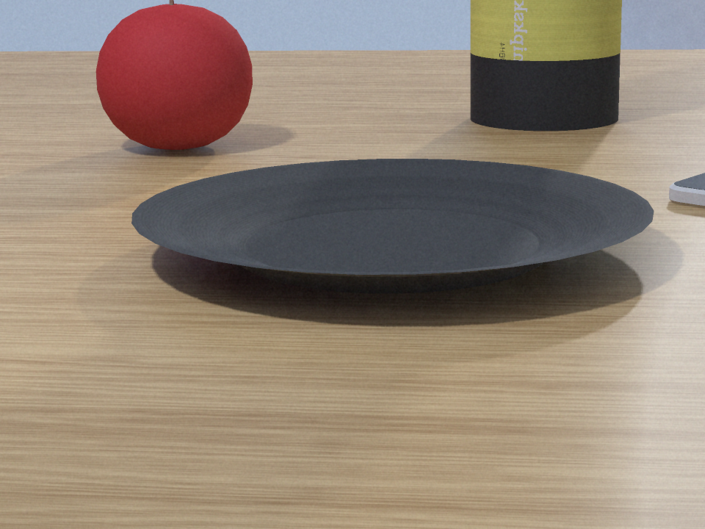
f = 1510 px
Depth-wise, of the surface at (364,150) and the plate seen at (392,222), the nearer is the plate seen at (392,222).
From where the picture was taken, the surface at (95,261) is about fifty-nine centimetres away.
The estimated distance from the surface at (95,261) to the surface at (364,150) is twenty-five centimetres.
The camera sees the surface at (164,52) at a depth of seventy-eight centimetres.
